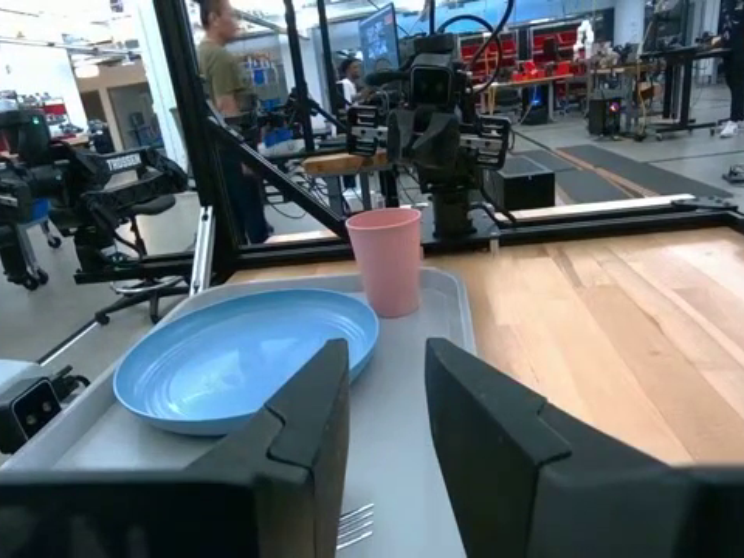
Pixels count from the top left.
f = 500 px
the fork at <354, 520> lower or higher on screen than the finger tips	lower
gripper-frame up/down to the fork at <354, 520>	18.0 centimetres down
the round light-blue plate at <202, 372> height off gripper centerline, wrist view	20.4 centimetres down
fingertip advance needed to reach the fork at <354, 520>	13.0 centimetres
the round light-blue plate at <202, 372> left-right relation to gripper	left
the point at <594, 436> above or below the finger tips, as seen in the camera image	below
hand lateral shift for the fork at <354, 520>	0.7 centimetres left
